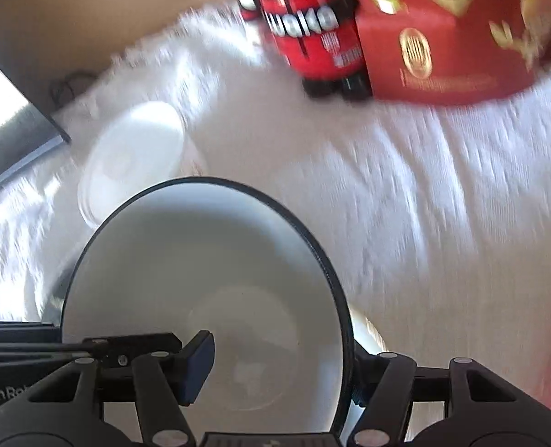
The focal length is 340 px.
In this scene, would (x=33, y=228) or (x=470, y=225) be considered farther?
(x=33, y=228)

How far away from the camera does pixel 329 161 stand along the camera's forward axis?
12.76 inches

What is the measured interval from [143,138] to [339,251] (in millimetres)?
258

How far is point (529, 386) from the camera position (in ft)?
0.560

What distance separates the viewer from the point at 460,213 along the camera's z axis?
253 mm

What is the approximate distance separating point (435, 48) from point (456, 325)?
0.225 m

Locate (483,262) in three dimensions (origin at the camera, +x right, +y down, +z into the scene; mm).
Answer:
(161, 27, 228)

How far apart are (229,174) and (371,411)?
0.320m

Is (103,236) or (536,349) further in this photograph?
(536,349)

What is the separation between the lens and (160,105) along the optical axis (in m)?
0.330

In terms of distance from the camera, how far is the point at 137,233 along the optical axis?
14.6cm

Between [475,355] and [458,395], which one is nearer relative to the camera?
[458,395]

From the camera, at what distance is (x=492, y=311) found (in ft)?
0.683

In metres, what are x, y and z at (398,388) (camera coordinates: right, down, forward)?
(0.029, 0.038, 0.070)

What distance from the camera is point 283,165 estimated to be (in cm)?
34.1

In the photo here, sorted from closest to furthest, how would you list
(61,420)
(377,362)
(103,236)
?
1. (61,420)
2. (377,362)
3. (103,236)

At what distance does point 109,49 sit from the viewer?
41.1 cm

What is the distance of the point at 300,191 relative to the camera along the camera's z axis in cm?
32.0

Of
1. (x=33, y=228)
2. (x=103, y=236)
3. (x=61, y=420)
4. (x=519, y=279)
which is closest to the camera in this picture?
(x=61, y=420)

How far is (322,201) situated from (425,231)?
9.6 cm

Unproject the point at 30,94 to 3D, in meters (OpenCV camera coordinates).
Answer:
(-0.308, -0.173, 0.329)

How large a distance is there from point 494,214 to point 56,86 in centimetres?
63.5

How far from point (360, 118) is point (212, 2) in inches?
9.31
